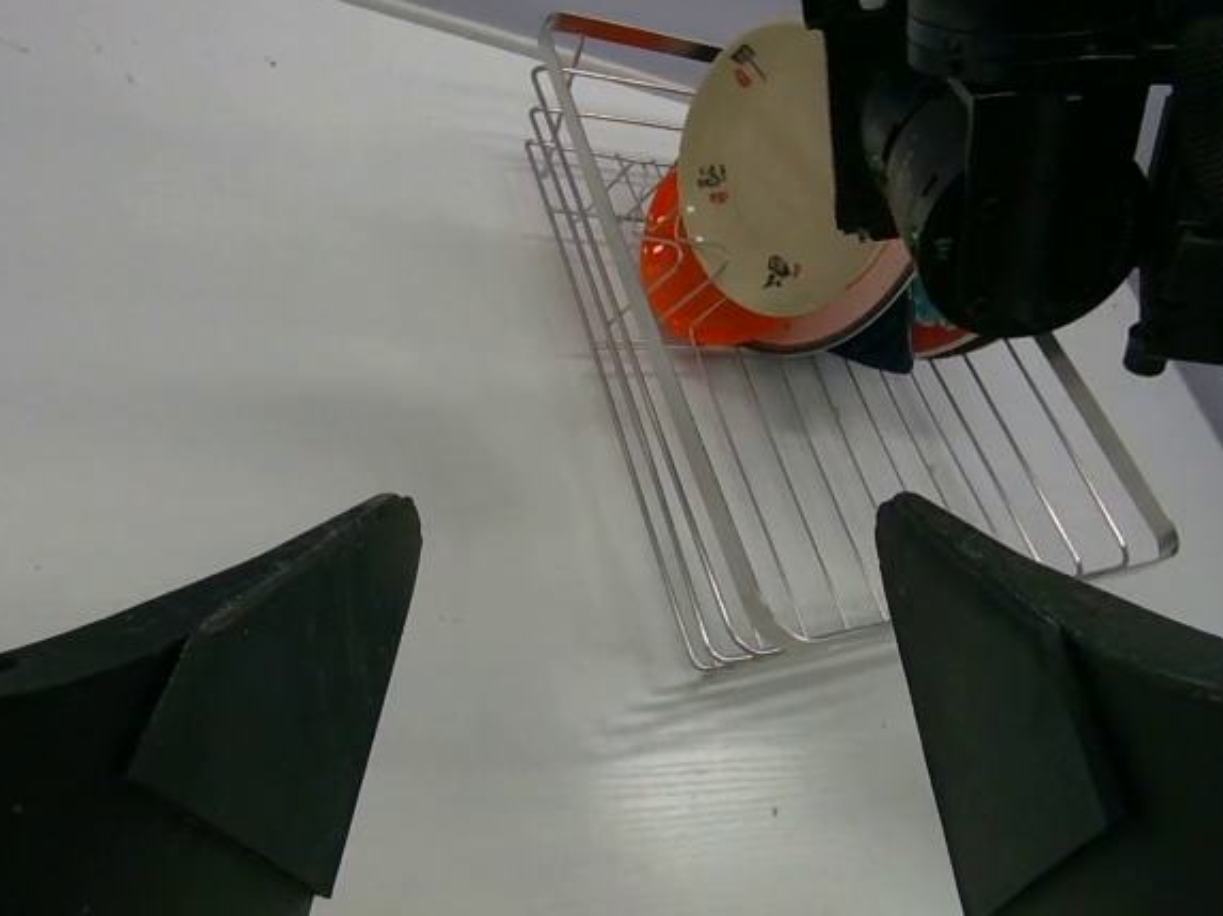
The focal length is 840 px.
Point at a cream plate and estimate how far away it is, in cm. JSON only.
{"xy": [756, 195], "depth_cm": 48.6}
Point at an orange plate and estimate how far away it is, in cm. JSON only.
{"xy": [690, 306], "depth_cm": 52.8}
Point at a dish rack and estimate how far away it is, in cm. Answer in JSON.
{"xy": [767, 458], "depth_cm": 52.9}
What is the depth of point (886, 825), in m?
0.429
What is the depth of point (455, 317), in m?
0.484
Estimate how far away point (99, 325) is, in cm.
38.9
